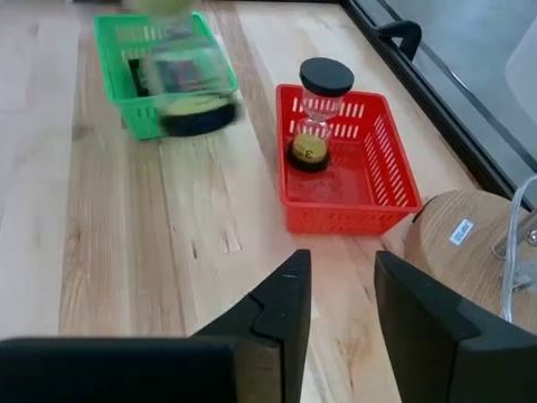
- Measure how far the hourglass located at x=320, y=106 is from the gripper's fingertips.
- approx. 23.6 cm
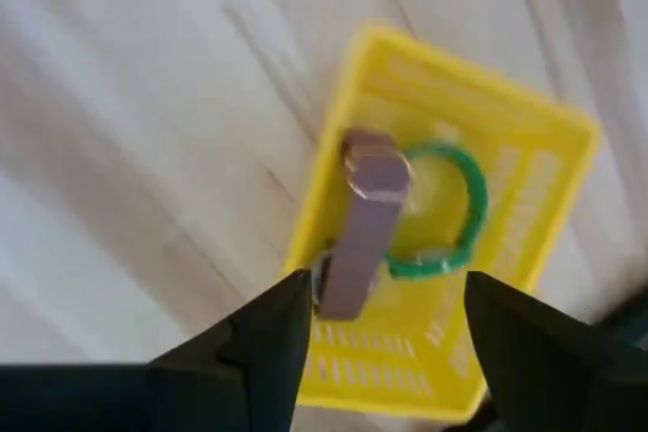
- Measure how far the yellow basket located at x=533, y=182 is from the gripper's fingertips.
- approx. 11.9 cm
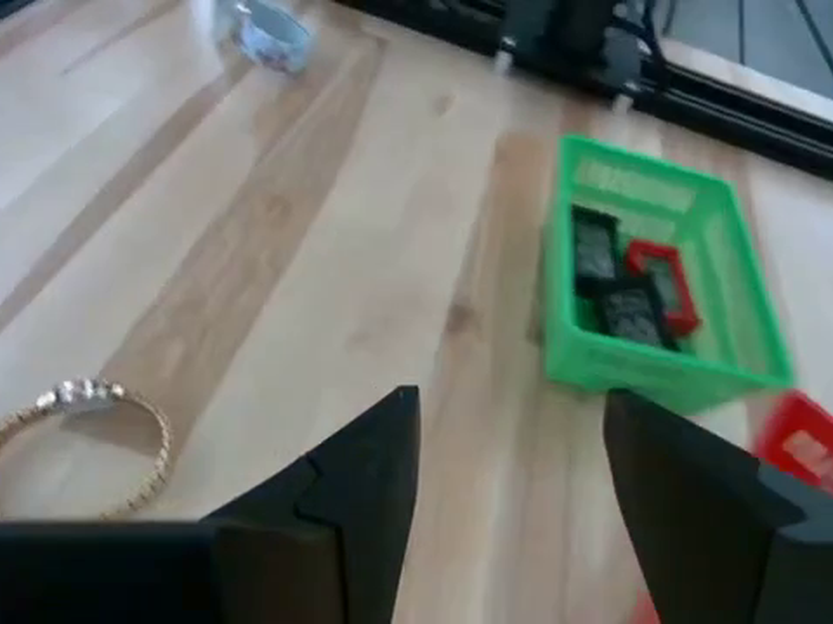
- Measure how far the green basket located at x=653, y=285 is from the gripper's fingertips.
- approx. 22.6 cm
